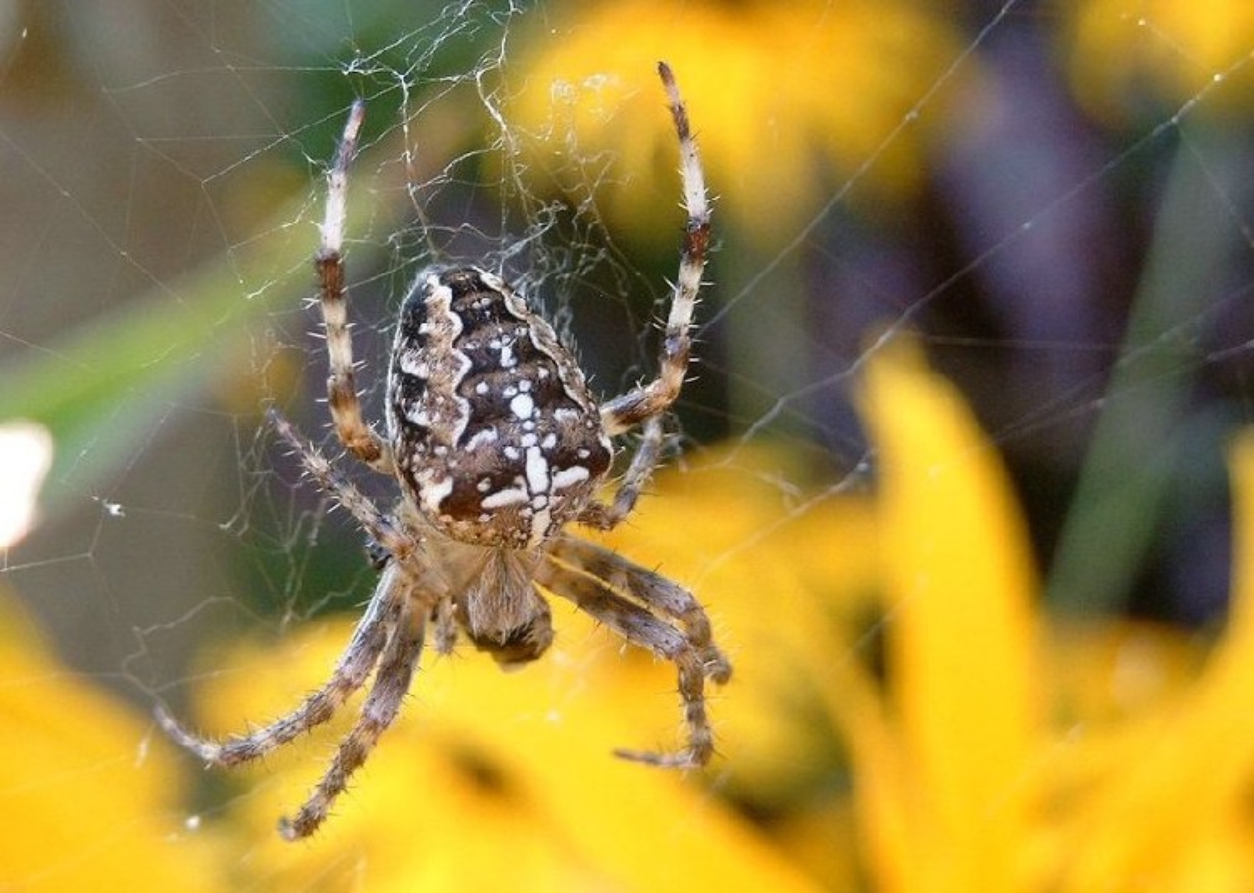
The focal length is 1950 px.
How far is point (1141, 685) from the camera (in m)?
0.10
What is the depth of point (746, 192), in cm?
9.9
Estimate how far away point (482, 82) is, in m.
0.09
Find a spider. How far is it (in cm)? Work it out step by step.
Location: (491, 495)
Endpoints: (304, 835), (664, 62)
Span in pixels = sqrt((664 - 304)**2 + (835 - 62)**2) = 853 px
Physical span ~ 3.5 cm
Depth = focal length * physical span / span in pixels = 1950 * 3.5 / 853 = 8.0 cm
